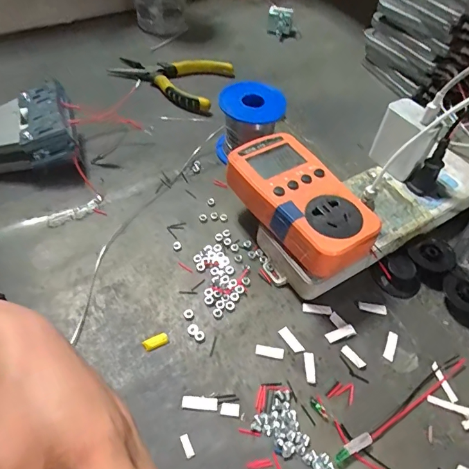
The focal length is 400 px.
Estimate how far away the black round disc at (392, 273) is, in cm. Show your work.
Endpoints: (372, 276), (418, 276)
Real size ≈ 3.9 cm
Apparent size = 418 - 372 = 46 px
Depth = focal length * real size / apparent size = 400 * 3.9 / 46 = 33.9 cm
